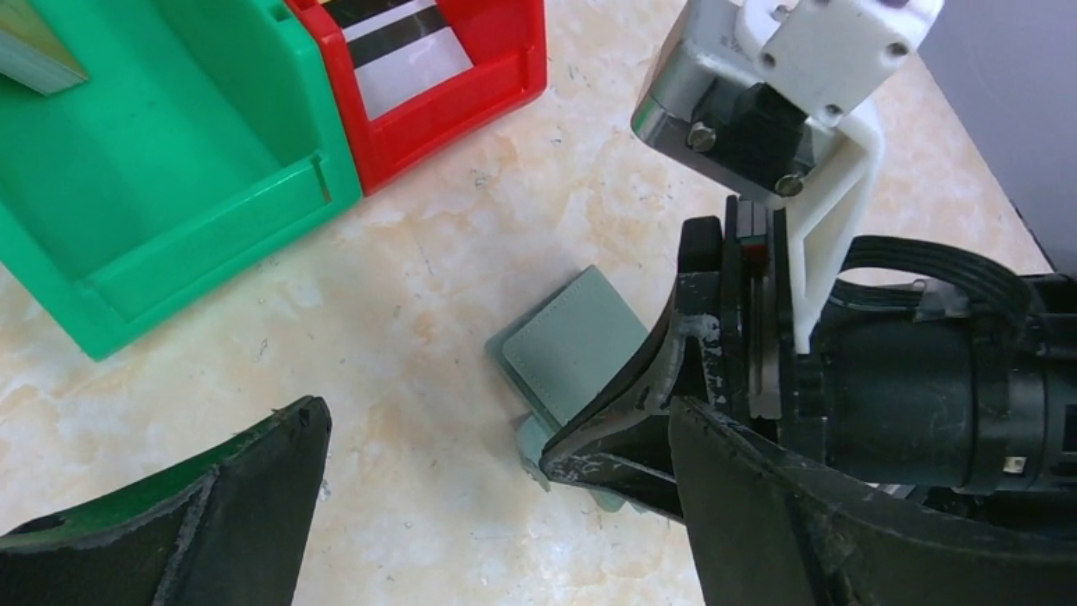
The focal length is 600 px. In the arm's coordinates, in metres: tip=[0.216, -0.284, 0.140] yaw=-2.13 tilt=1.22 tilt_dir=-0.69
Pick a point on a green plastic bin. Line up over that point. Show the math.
Green plastic bin: pixel (132, 181)
Spot straight below the gripper: (393, 467)
Error right in the image ≈ -0.120 m
Error up in the image ≈ 0.110 m
Image right, in the arm's axes = (cos(yaw), sin(yaw)) = (cos(-2.13), sin(-2.13)) = (-0.531, -0.848)
Image up, in the arm's axes = (-sin(yaw), cos(yaw)) = (0.848, -0.531)
Move = error right · image right + error up · image up = -0.120 · (-0.531, -0.848) + 0.110 · (0.848, -0.531) = (0.157, 0.043) m
New position = tip + move = (0.216, -0.284) + (0.157, 0.043) = (0.373, -0.241) m
Length of the move = √(0.157² + 0.043²) = 0.163 m
Lined up before moving (within 0.02 m)? 0.163 ≥ 0.02, so no
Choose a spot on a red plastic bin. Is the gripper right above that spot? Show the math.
Red plastic bin: pixel (497, 27)
Spot straight below the gripper: (393, 467)
Error right in the image ≈ 0.029 m
Error up in the image ≈ 0.213 m
Image right, in the arm's axes = (cos(yaw), sin(yaw)) = (cos(-2.13), sin(-2.13)) = (-0.531, -0.848)
Image up, in the arm's axes = (-sin(yaw), cos(yaw)) = (0.848, -0.531)
Move = error right · image right + error up · image up = 0.029 · (-0.531, -0.848) + 0.213 · (0.848, -0.531) = (0.165, -0.138) m
New position = tip + move = (0.216, -0.284) + (0.165, -0.138) = (0.381, -0.422) m
Length of the move = √(0.165² + (-0.138)²) = 0.215 m
Lined up (within 0.02 m)? 0.215 ≥ 0.02, so no
